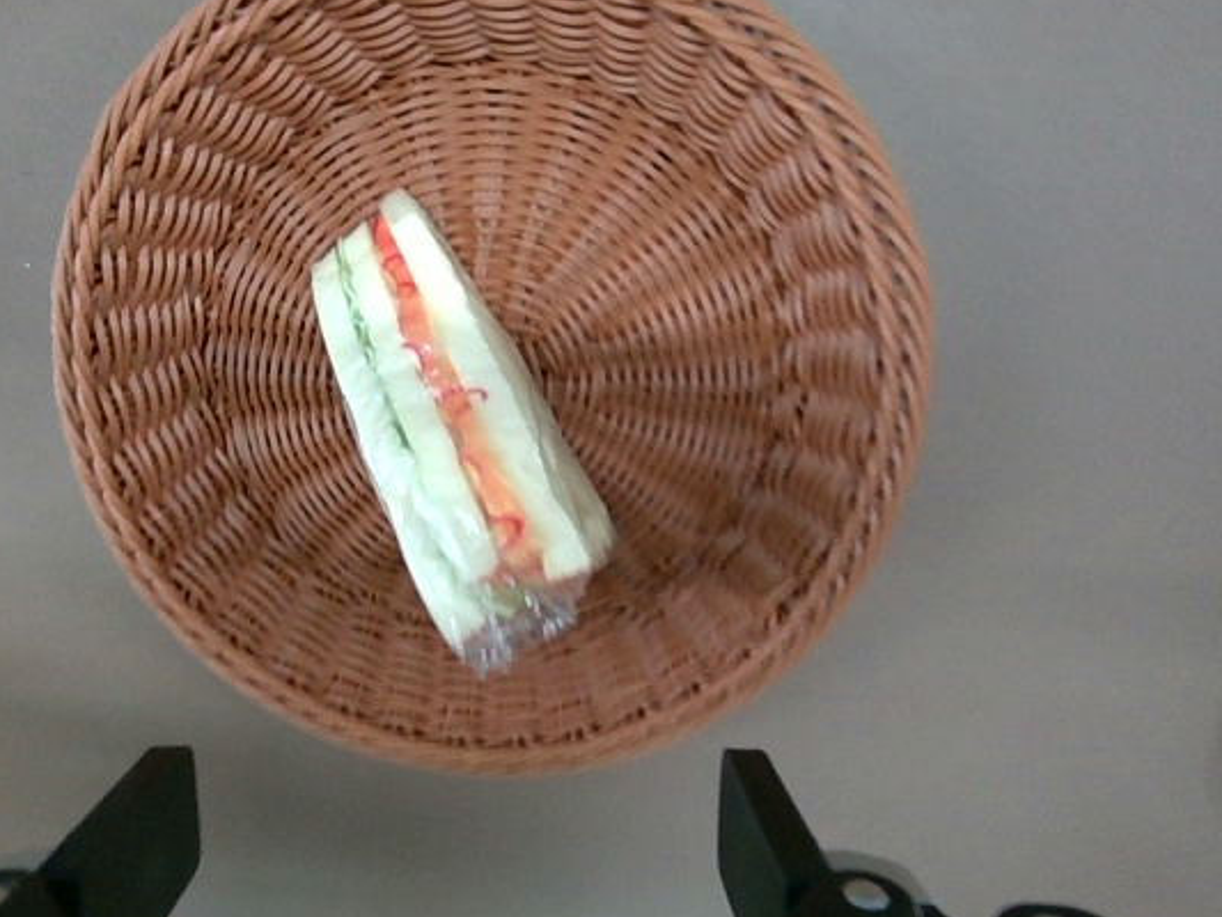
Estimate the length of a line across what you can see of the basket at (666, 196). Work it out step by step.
Real size ~ 28.7 cm
Edges: (56, 343), (927, 343)
Size in pixels = 927 - 56 = 871 px
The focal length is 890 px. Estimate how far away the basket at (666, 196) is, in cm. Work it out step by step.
Distance from the camera = focal length * real size / size in pixels = 890 * 28.7 / 871 = 29.3 cm
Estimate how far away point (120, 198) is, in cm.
28.7
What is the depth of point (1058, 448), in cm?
34.9
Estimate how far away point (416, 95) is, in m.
0.308
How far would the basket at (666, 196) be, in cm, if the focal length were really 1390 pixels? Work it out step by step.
Distance from the camera = focal length * real size / size in pixels = 1390 * 28.7 / 871 = 45.8 cm
